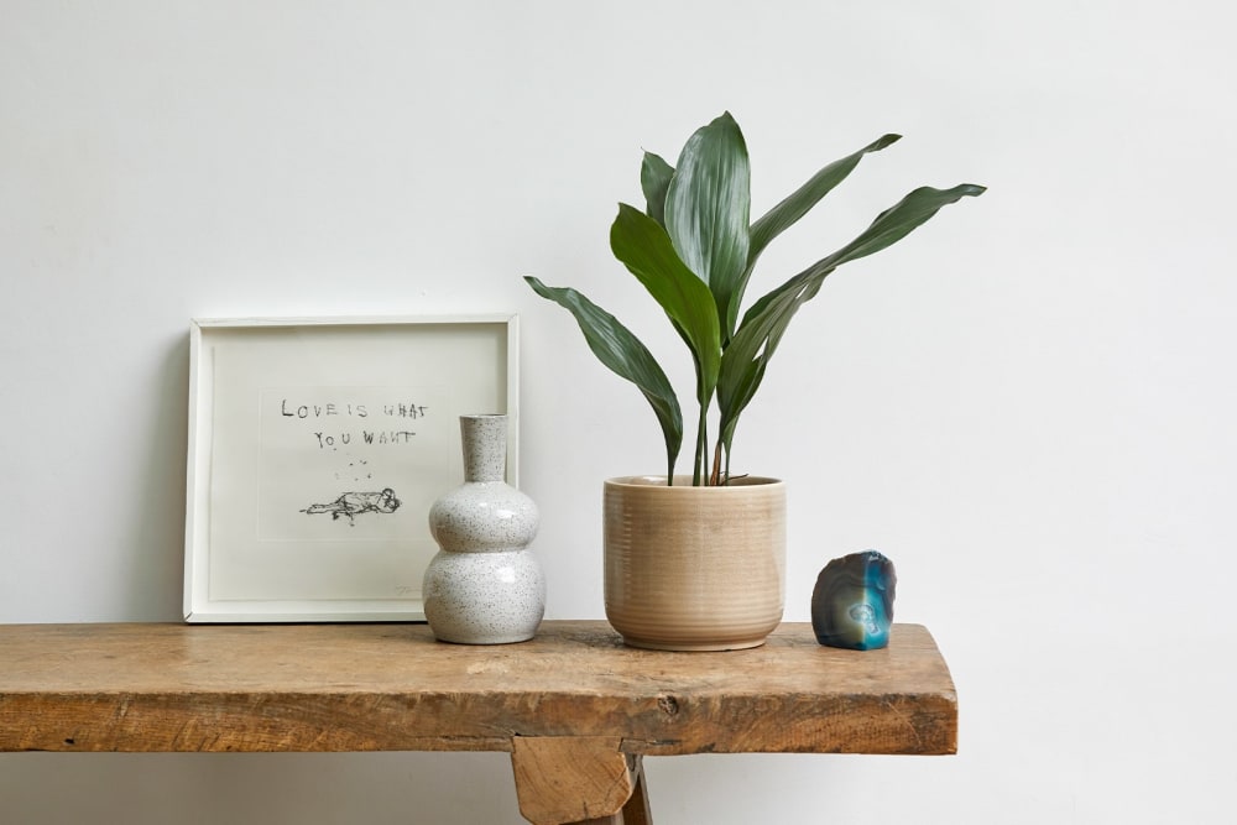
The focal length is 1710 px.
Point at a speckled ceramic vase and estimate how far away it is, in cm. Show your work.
Pixel: (484, 549)
Edges: (484, 416), (484, 643)
Span in pixels = 643 - 416 = 227 px
Actual span ≈ 22.0 cm
Depth = focal length * actual span / span in pixels = 1710 * 22.0 / 227 = 165.7 cm
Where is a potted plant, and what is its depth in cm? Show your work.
Pixel: (700, 287)
Edges: (671, 647), (737, 124)
Span in pixels = sqrt((737 - 671)^2 + (647 - 124)^2) = 527 px
Actual span ≈ 49.6 cm
Depth = focal length * actual span / span in pixels = 1710 * 49.6 / 527 = 160.9 cm
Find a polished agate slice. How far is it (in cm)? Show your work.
Pixel: (855, 601)
Edges: (841, 646), (870, 551)
Span in pixels = sqrt((870 - 841)^2 + (646 - 551)^2) = 99 px
Actual span ≈ 9.4 cm
Depth = focal length * actual span / span in pixels = 1710 * 9.4 / 99 = 162.4 cm
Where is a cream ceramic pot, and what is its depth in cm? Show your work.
Pixel: (694, 562)
Edges: (605, 554), (784, 569)
Span in pixels = sqrt((784 - 605)^2 + (569 - 554)^2) = 180 px
Actual span ≈ 16.8 cm
Depth = focal length * actual span / span in pixels = 1710 * 16.8 / 180 = 159.6 cm
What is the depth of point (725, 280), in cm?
161.9
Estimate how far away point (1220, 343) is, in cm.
178.4
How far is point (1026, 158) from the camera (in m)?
1.803
